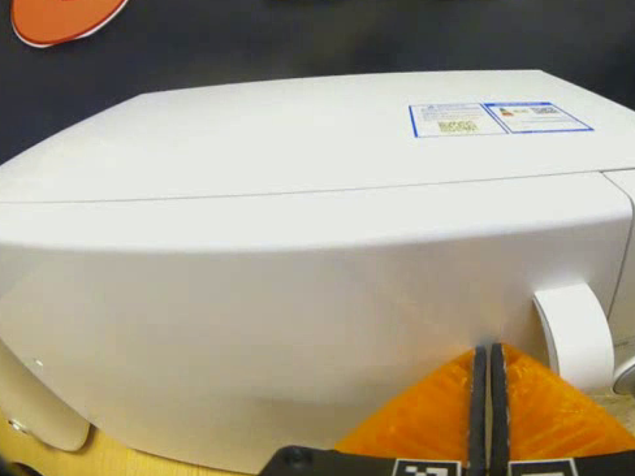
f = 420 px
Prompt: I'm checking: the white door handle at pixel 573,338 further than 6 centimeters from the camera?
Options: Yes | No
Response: Yes

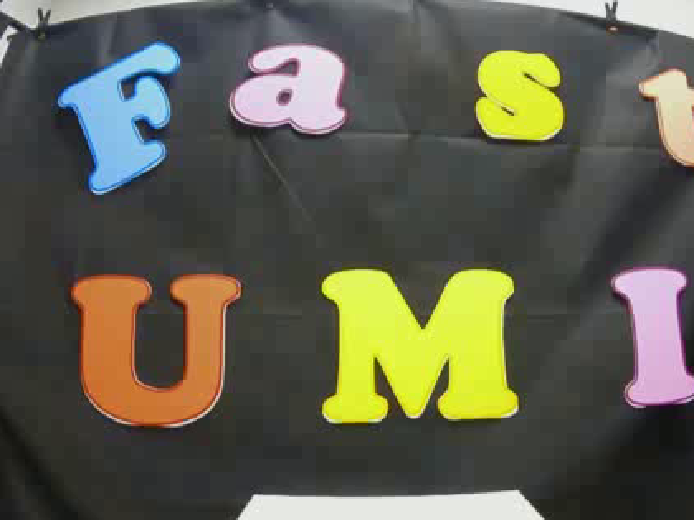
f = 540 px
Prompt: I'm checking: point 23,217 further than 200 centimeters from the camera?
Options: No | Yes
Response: No

